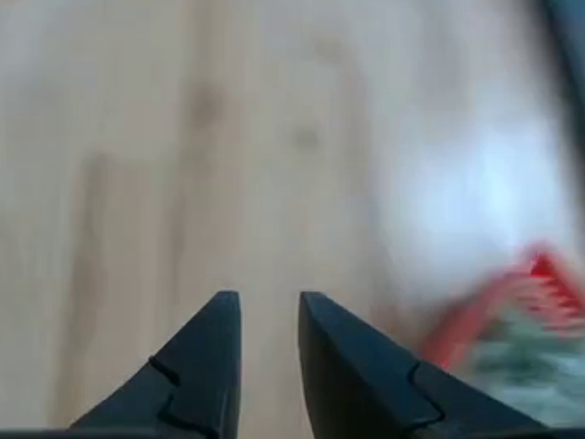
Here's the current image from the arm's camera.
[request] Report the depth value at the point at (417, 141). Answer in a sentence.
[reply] The photo places the point at (417, 141) at a depth of 388 millimeters.
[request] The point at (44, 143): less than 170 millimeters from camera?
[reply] No.
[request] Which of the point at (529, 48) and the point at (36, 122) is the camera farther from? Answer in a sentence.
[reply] Of the point at (529, 48) and the point at (36, 122), the one sitting further away is the point at (529, 48).
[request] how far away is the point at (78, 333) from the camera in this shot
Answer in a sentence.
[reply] The point at (78, 333) has a depth from the camera of 220 millimeters.
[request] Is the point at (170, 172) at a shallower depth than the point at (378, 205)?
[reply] Yes.
